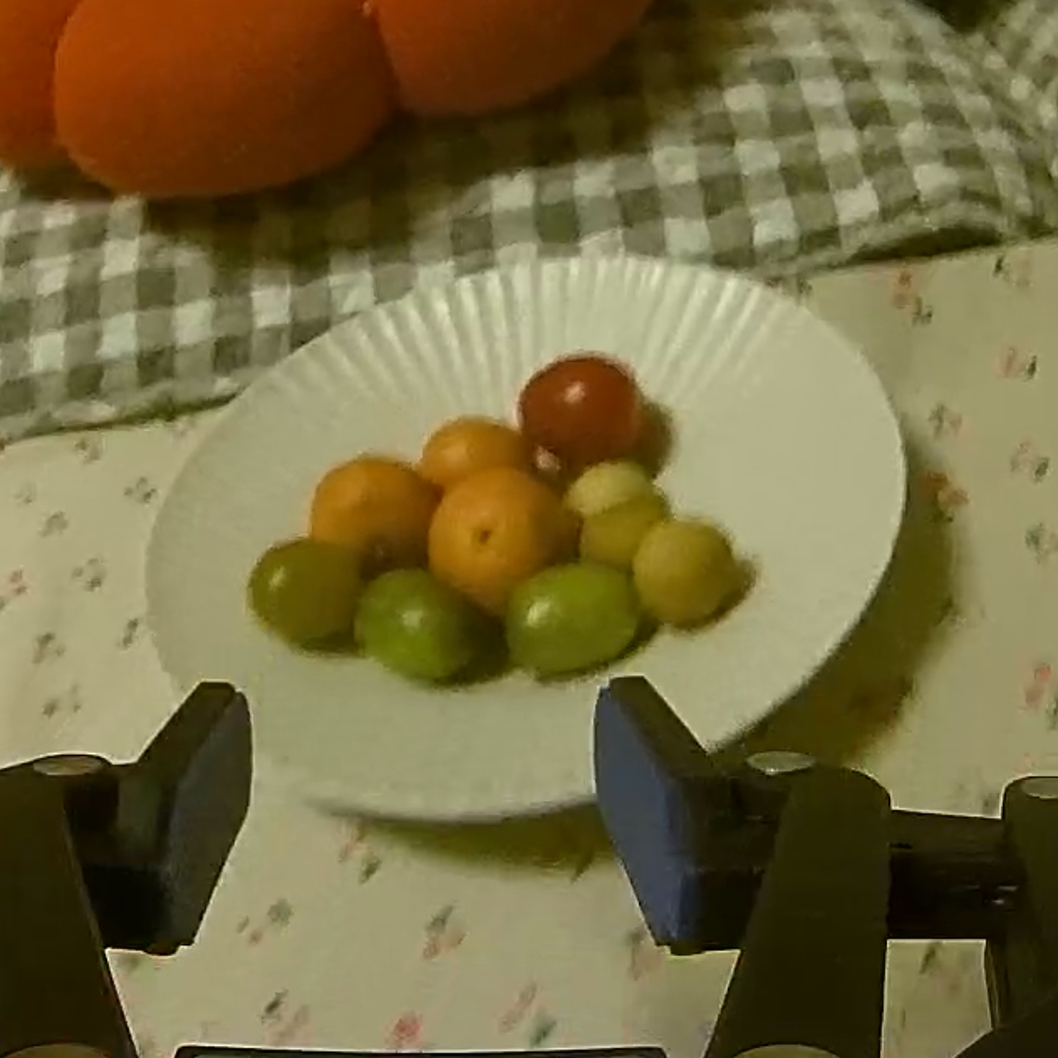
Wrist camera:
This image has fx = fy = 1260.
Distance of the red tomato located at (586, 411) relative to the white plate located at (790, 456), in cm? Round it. The Euclidean distance from the white plate located at (790, 456) to the red tomato located at (586, 411) measures 6 centimeters.
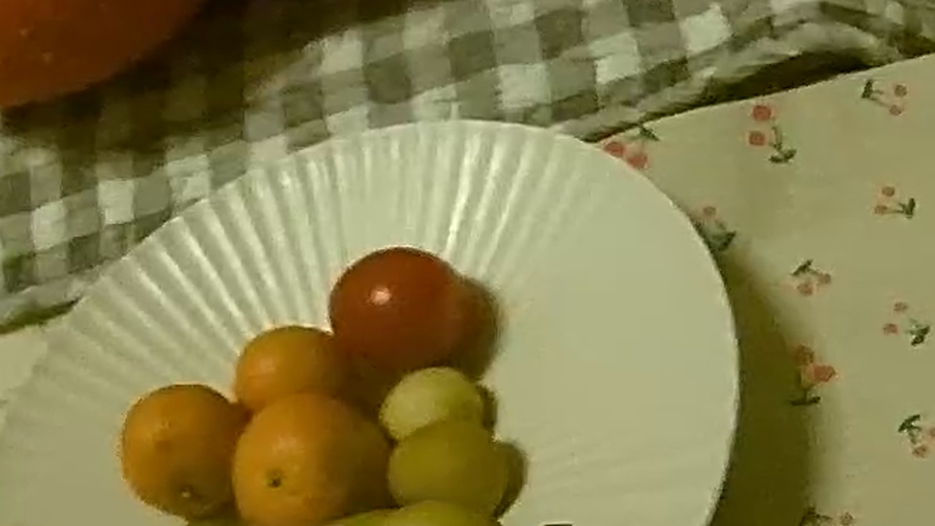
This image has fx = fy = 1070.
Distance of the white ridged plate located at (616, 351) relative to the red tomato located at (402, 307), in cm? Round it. The Euclidean distance from the red tomato located at (402, 307) to the white ridged plate located at (616, 351) measures 6 centimeters.
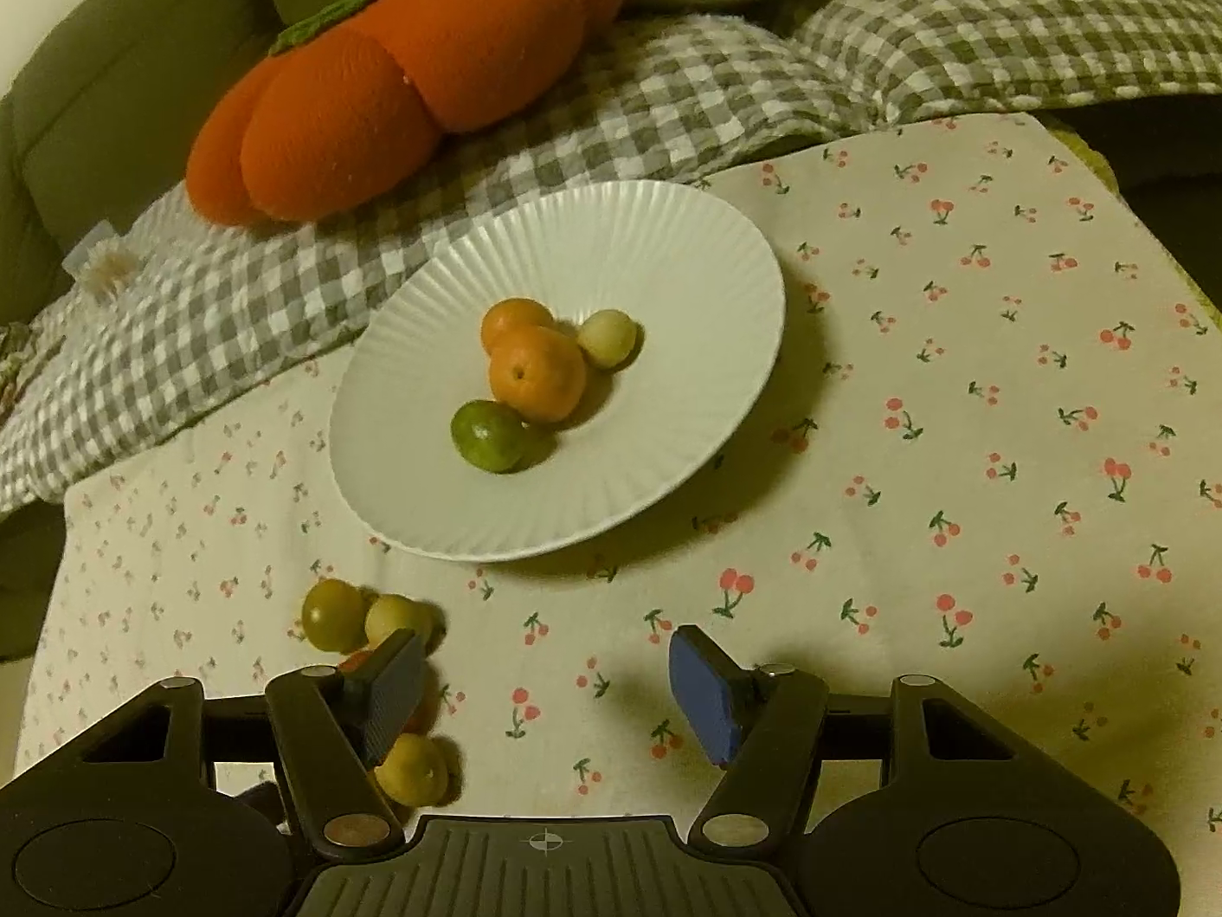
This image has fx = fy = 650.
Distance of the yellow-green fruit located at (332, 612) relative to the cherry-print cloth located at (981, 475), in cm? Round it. The Euclidean distance from the cherry-print cloth located at (981, 475) to the yellow-green fruit located at (332, 612) measures 26 centimeters.
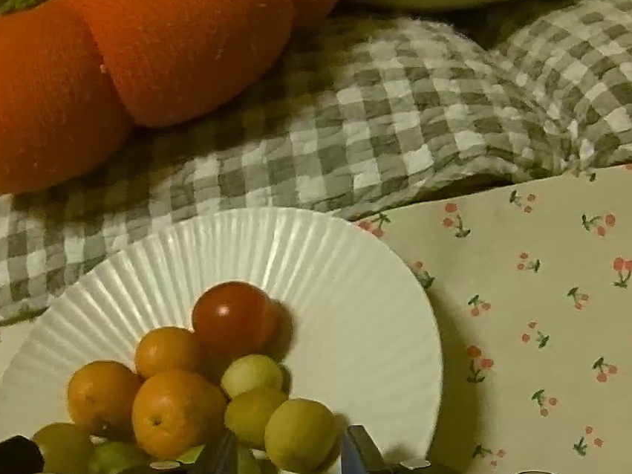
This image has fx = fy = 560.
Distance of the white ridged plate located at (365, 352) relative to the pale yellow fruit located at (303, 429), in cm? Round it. The Euclidean distance from the pale yellow fruit located at (303, 429) to the white ridged plate located at (365, 352) measures 5 centimeters.
